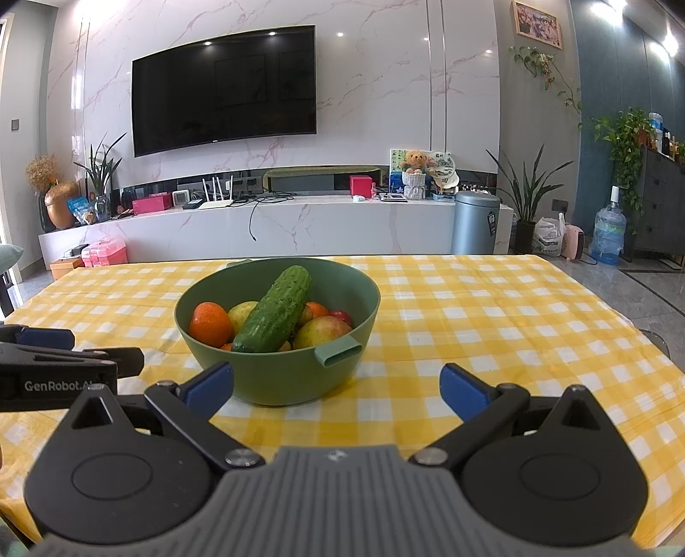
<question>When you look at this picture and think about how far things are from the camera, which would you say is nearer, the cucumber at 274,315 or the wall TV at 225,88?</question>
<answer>The cucumber</answer>
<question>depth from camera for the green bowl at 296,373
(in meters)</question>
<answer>0.23 meters</answer>
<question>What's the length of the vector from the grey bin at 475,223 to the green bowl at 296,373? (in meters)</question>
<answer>1.52 meters</answer>
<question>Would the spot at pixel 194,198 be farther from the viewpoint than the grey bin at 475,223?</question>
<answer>Yes</answer>
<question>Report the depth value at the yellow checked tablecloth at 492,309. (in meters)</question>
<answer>0.42 meters</answer>
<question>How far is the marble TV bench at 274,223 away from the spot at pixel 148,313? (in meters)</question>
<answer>1.37 meters</answer>
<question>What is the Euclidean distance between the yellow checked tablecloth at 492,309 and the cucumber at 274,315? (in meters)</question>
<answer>0.31 meters</answer>
